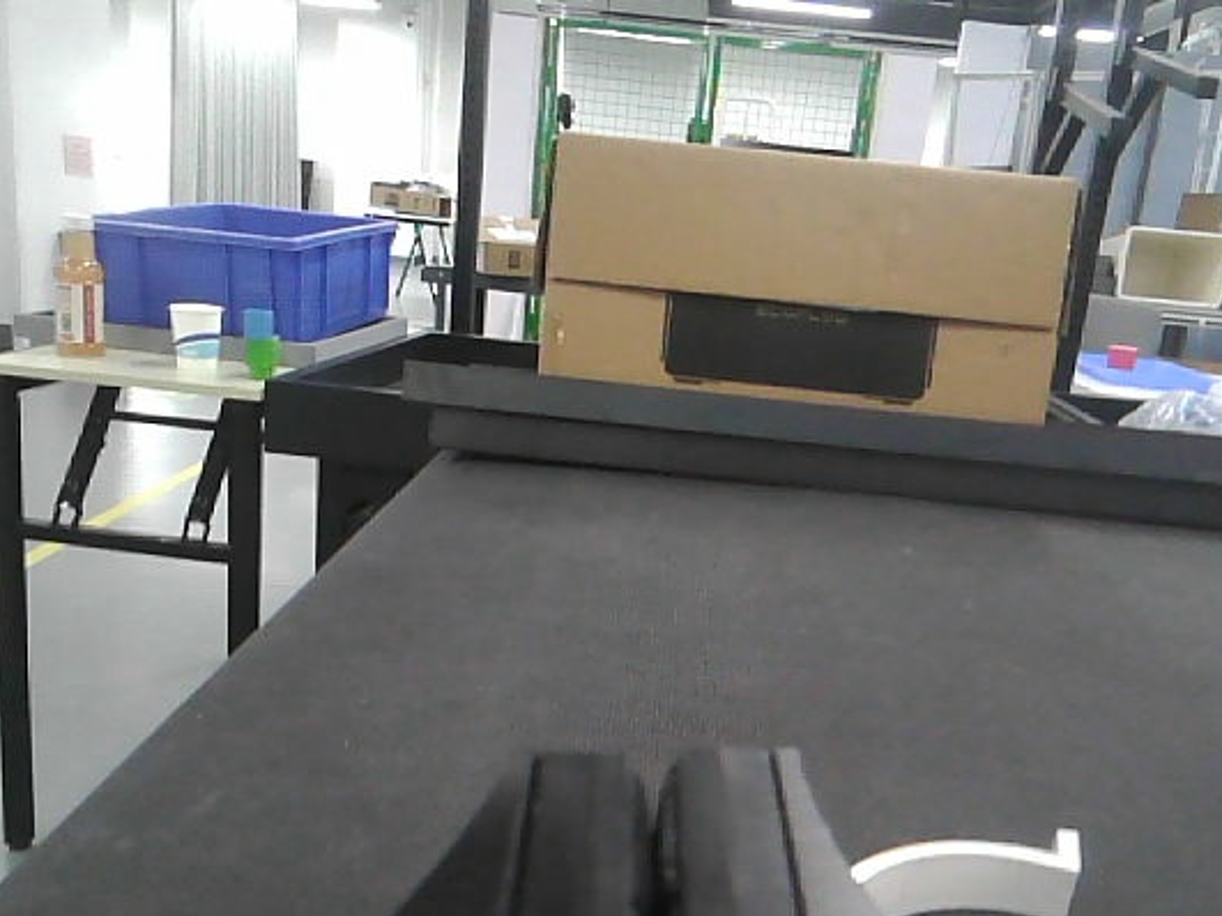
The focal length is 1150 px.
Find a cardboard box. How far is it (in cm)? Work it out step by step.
Position in the image: (721, 270)
Endpoints: (545, 252), (1058, 302)
Size in pixels = sqrt((1058 - 545)^2 + (302 - 252)^2) = 515 px
True size: about 46.1 cm
Distance = focal length * true size / size in pixels = 1150 * 46.1 / 515 = 102.9 cm
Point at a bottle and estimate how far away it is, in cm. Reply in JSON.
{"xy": [77, 275], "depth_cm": 149.0}
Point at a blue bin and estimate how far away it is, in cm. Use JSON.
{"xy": [314, 265], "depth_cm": 162.6}
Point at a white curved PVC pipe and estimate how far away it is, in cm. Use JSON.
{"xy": [937, 875], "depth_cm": 42.0}
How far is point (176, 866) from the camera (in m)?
0.417
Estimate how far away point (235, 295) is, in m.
1.581
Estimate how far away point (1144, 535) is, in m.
0.984
